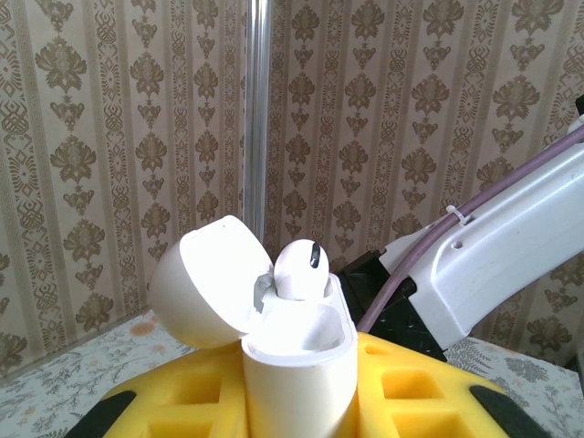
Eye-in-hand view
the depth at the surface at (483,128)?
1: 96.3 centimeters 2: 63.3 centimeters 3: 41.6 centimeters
2

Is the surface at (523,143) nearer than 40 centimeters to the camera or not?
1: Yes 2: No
2

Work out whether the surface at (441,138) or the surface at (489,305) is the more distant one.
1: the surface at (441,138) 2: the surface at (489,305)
1

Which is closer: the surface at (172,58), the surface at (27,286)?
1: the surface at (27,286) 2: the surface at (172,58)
1

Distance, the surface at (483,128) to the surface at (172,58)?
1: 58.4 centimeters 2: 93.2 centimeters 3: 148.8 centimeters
1

